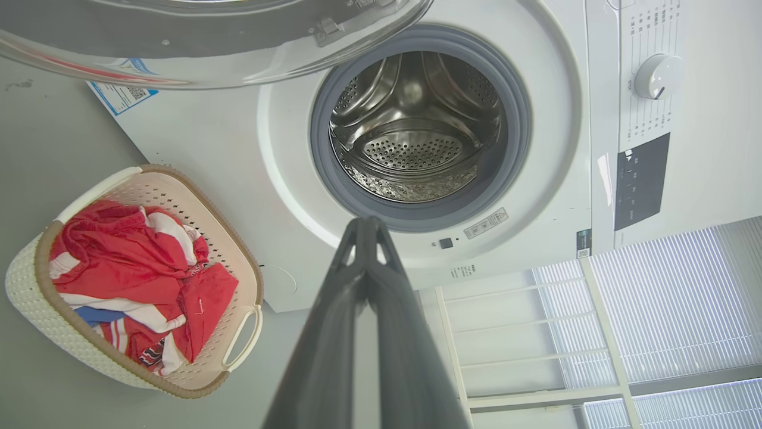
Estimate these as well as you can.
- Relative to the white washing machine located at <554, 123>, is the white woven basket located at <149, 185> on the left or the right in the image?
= left
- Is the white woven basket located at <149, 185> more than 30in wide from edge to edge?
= No
